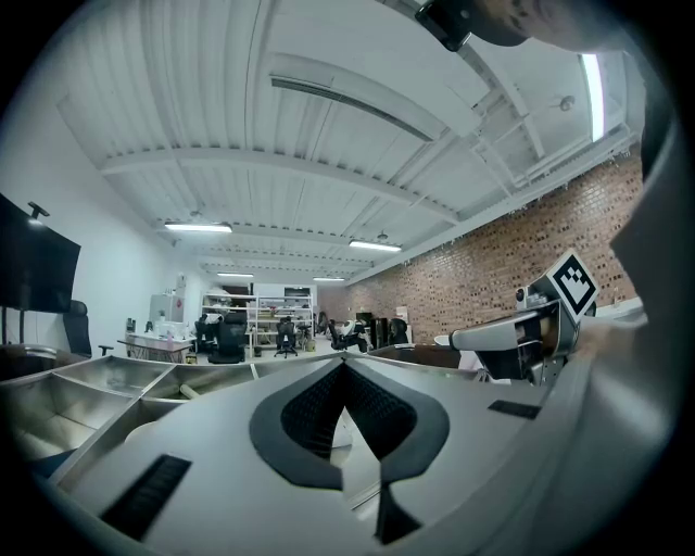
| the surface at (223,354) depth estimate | 229.3 cm |
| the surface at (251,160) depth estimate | 141.3 cm |
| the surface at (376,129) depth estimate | 136.3 cm |
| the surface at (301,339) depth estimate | 526.7 cm |
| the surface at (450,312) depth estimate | 339.4 cm |
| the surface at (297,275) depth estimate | 545.0 cm |
